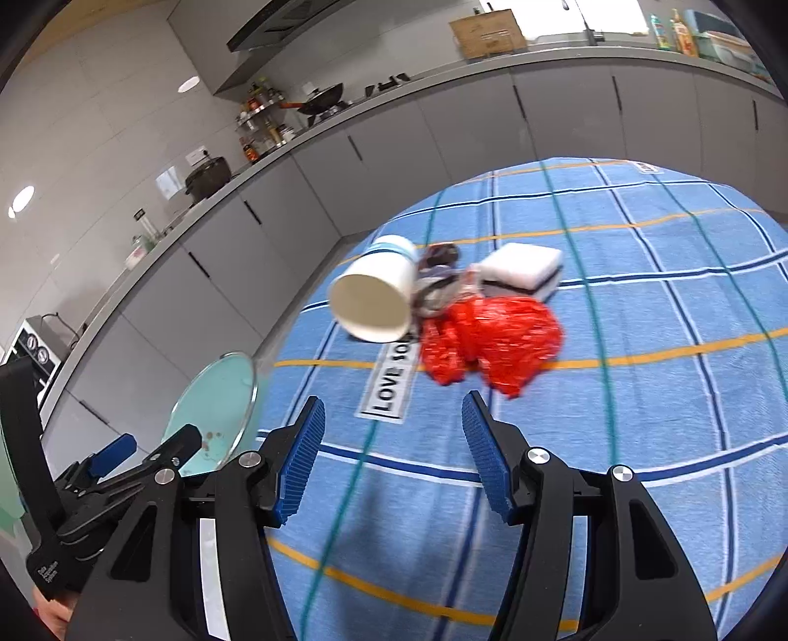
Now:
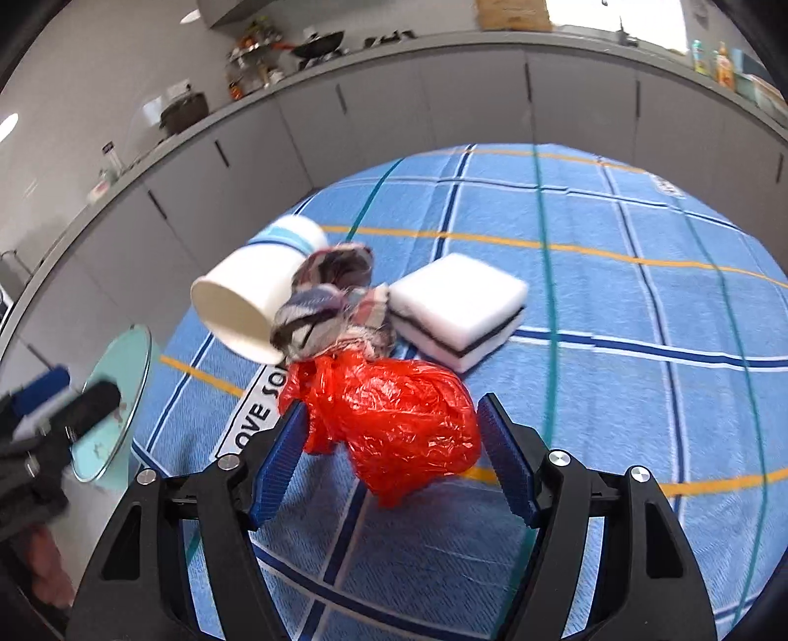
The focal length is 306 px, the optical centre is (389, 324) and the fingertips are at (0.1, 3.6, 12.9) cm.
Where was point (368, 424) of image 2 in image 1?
[495, 330]
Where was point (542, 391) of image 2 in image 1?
[587, 312]
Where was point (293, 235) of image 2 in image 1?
[396, 246]
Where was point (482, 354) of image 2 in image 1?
[544, 295]
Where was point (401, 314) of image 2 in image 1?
[489, 280]
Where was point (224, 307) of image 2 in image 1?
[363, 294]
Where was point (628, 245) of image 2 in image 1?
[623, 217]
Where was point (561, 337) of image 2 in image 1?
[590, 280]
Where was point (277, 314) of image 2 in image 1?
[414, 286]
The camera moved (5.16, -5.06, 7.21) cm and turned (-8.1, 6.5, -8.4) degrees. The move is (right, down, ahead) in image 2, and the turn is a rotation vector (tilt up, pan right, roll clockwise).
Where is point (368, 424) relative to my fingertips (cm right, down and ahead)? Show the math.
Same point in image 1: (495, 330)
Lens distortion: small
Corrected for the turn = (495, 330) rotated by (8.1, -6.5, 8.4) degrees = (459, 300)
Parallax in y = 300 - 424 = -124 px
Pixels from centre = 300 - 324 = -24 px
Depth = (focal length · move down - pixels from centre · move ahead) / parallax = (306 · (-5.06) - (-24) · 7.21) / (-124) = (-1548.36 - (-173.04)) / (-124) = -1375.32 / (-124) = 11.1 cm
Right of the camera ≈ -0.8 cm
Down from the camera ≈ 3.8 cm
From the fingertips = (right, down, depth) - fingertips = (-0.8, 3.8, 11.1) - (0.1, 3.6, 12.9) = (-0.9, 0.2, -1.8) cm
Is that point where the fingertips would close? yes
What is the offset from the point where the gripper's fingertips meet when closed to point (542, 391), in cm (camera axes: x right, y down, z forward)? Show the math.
Same point in image 1: (587, 312)
Lens distortion: large, but it mostly cancels out here
Corrected for the turn = (587, 312) rotated by (8.1, -6.5, 8.4) degrees = (545, 296)
Parallax in y = 296 - 391 = -95 px
Pixels from centre = 296 - 324 = -28 px
Depth = (focal length · move down - pixels from centre · move ahead) / parallax = (306 · (-5.06) - (-28) · 7.21) / (-95) = (-1548.36 - (-201.88)) / (-95) = -1346.48 / (-95) = 14.2 cm
Right of the camera ≈ 8.0 cm
Down from the camera ≈ 3.5 cm
From the fingertips = (right, down, depth) - fingertips = (8.0, 3.5, 14.2) - (0.1, 3.6, 12.9) = (7.9, -0.1, 1.3) cm
Is that point where the fingertips would close? no
